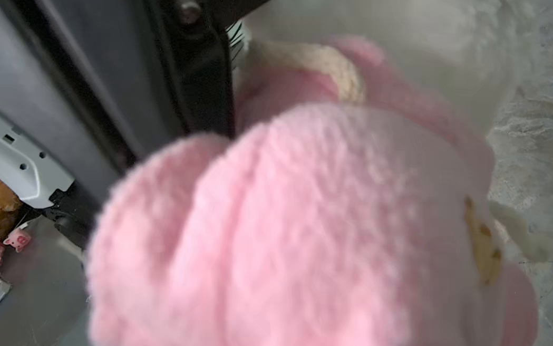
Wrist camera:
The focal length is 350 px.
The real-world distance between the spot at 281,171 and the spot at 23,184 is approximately 0.45 metres.
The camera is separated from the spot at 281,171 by 0.05 metres.
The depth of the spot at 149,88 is 0.06 metres.
